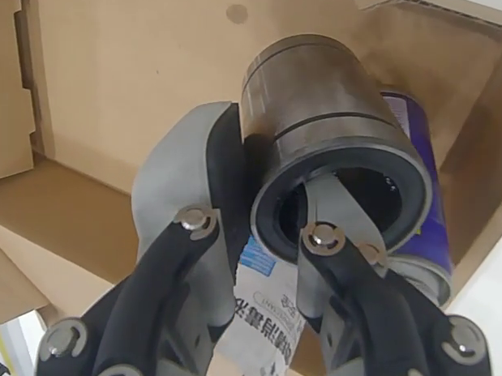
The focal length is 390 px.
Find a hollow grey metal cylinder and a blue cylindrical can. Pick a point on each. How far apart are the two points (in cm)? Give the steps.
Hollow grey metal cylinder: at (312, 111), depth ≈ 11.7 cm
Blue cylindrical can: at (420, 260), depth ≈ 12.6 cm
Offset in the image plane ≈ 6.0 cm
Depth offset = 12.6 − 11.7 = 0.9 cm
Total distance = √(offset in the image plane² + depth offset²) = √(6.0² + 0.9²) = 6.1 cm
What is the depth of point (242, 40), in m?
0.213
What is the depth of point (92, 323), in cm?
7.9
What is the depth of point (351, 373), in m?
0.065
